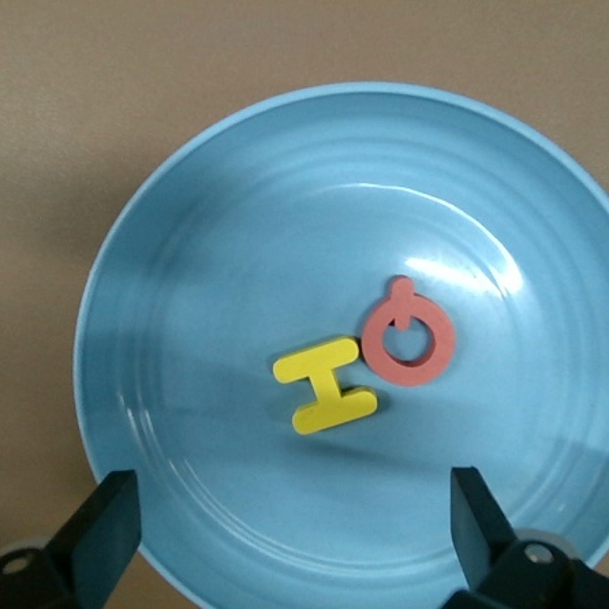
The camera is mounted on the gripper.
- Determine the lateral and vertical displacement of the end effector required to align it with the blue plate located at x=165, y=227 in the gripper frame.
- left: 4.6 centimetres, then up: 7.6 centimetres
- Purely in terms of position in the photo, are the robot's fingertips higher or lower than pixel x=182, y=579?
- higher
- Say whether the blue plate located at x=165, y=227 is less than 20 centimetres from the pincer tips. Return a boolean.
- true
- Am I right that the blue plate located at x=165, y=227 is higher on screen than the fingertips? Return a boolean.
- true
